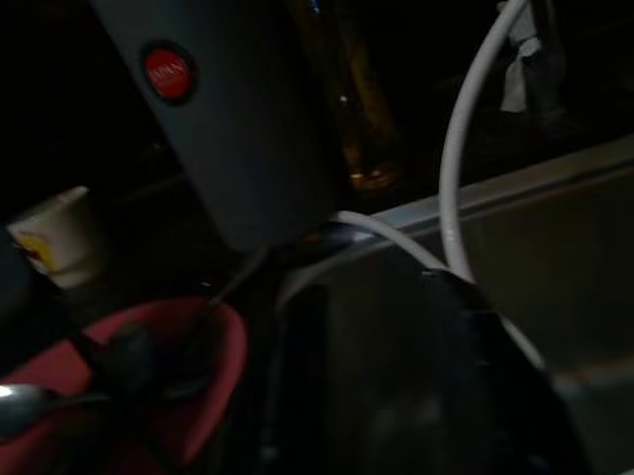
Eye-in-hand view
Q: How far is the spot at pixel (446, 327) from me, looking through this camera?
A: It's about 8.7 centimeters away.
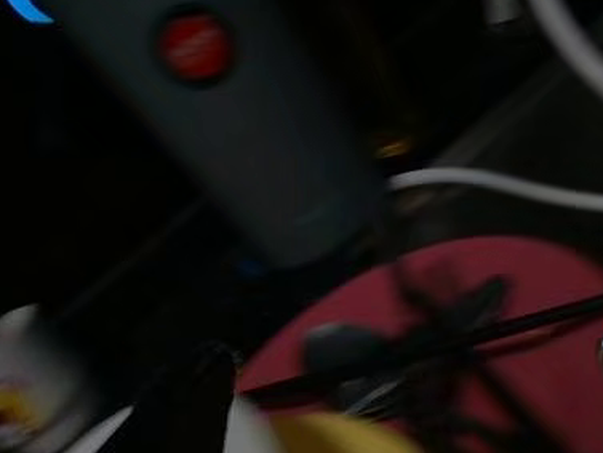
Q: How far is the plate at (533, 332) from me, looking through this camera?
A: It's about 22.8 centimeters away.
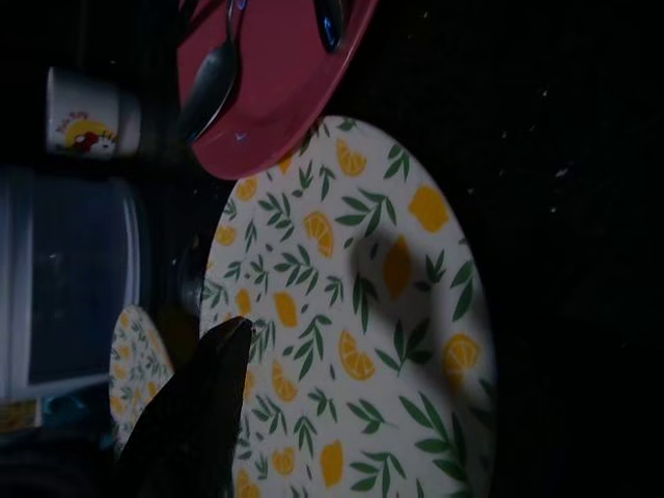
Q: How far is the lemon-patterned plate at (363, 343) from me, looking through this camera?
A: It's about 14.9 centimeters away.
